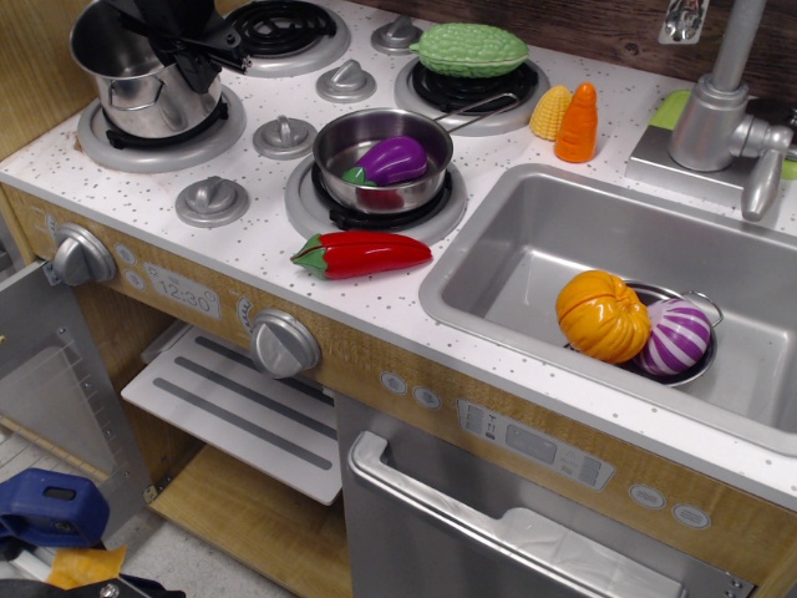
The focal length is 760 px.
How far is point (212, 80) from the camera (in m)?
0.55
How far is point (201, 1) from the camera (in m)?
0.50
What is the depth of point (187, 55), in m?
0.51
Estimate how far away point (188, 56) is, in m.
0.51
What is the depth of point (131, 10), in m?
0.50
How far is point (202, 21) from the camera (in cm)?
49.6
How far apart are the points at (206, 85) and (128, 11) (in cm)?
6.8
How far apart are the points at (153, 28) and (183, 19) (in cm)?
2.4
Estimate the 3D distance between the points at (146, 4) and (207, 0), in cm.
4.4
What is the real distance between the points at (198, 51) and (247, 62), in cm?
3.2
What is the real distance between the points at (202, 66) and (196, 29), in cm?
2.9
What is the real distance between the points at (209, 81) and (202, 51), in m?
0.04
